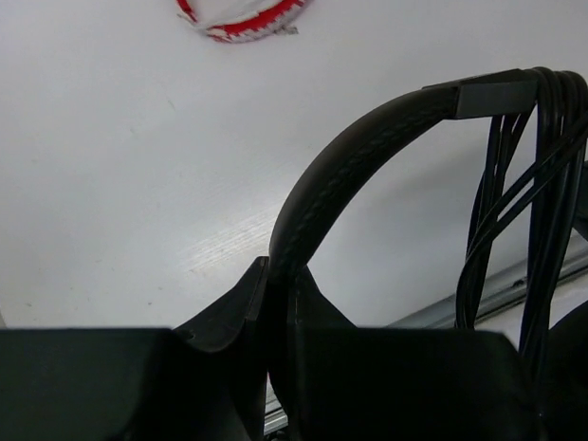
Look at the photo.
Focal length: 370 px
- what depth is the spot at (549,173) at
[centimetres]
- Approximately 10.0 centimetres.
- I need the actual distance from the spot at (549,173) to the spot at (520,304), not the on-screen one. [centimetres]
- Approximately 40.0 centimetres.
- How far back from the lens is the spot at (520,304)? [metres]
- Approximately 0.431 metres.
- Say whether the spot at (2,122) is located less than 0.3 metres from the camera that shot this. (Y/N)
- N.
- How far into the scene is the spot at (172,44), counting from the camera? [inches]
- Approximately 19.2 inches.
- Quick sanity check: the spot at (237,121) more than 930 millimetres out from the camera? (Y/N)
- N.
